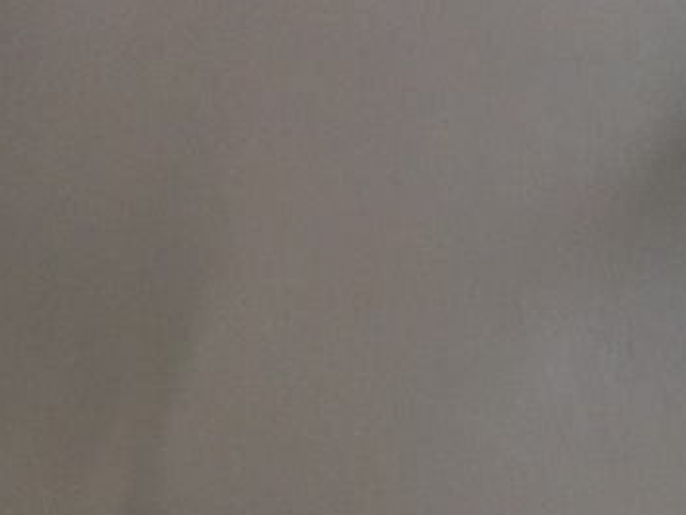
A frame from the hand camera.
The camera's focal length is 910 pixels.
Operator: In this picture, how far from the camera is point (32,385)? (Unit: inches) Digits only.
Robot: 10.3
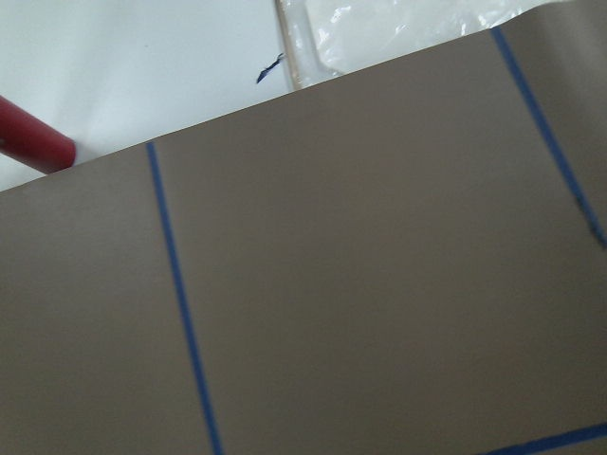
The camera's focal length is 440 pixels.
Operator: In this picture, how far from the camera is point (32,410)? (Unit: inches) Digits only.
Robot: 18.3
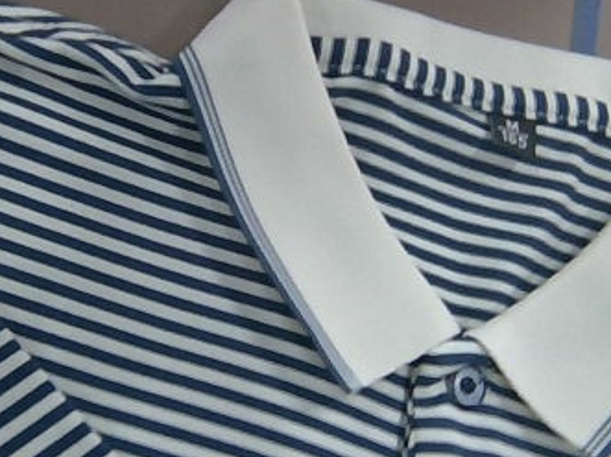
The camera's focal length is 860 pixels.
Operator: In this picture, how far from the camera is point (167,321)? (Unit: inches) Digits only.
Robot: 8.3
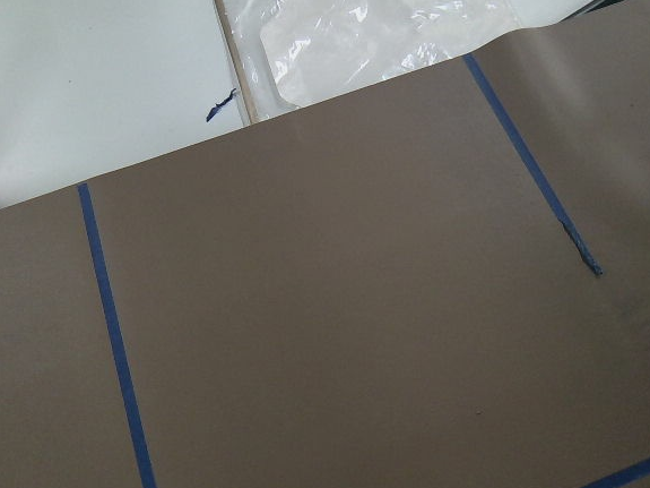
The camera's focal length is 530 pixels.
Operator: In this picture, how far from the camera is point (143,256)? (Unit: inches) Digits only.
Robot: 18.7
